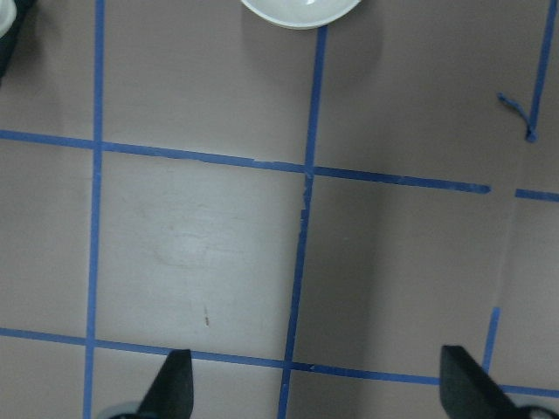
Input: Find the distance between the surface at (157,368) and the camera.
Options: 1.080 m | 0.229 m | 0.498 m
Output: 0.498 m
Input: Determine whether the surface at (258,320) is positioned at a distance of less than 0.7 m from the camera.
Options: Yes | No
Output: Yes
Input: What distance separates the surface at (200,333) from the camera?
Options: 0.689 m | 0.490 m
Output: 0.490 m
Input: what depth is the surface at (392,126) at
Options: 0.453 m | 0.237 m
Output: 0.453 m
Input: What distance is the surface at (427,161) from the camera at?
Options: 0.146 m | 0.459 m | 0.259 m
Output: 0.459 m
